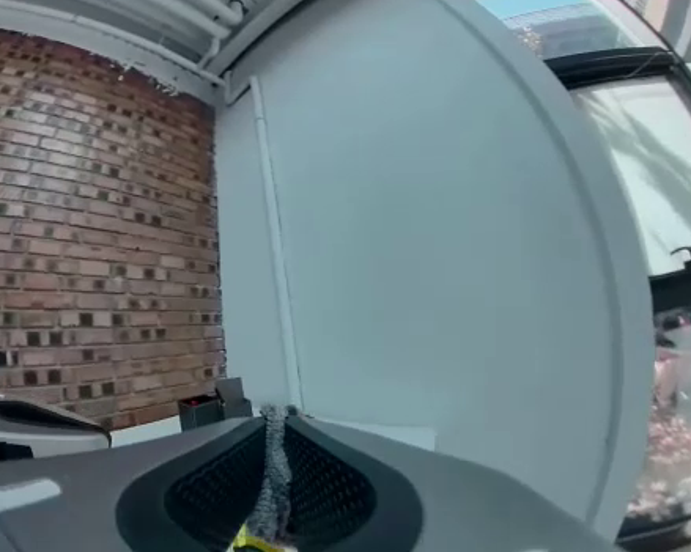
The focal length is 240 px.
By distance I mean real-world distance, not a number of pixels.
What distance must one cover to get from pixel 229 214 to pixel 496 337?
41.63 inches

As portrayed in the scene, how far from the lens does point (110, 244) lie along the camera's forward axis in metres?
0.559

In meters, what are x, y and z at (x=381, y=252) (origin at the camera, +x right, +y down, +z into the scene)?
(0.096, -0.063, 0.646)

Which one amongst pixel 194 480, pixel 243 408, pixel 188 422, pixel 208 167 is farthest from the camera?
pixel 208 167

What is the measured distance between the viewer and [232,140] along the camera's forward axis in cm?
102.6

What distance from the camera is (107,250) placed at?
546 mm

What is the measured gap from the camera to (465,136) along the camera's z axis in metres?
0.571

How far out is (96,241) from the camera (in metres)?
0.514

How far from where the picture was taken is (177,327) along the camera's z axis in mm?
727

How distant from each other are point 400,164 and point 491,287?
0.387 m

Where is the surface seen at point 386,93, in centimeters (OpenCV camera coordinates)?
(15.5, -57.2, 68.1)

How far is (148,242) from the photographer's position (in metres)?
0.692

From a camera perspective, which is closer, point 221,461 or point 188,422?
point 221,461

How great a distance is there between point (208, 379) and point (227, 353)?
0.463 ft

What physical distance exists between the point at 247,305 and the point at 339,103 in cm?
82.1

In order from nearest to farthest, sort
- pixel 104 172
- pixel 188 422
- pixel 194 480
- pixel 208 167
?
pixel 194 480
pixel 188 422
pixel 104 172
pixel 208 167

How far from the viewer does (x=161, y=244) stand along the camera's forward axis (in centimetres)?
73.9

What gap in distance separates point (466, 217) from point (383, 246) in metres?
0.215

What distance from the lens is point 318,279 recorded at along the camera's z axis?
0.727 meters

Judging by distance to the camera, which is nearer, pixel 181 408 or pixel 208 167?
pixel 181 408

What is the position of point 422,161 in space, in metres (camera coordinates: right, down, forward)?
(0.211, -0.302, 0.618)

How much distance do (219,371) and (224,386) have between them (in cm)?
39.6
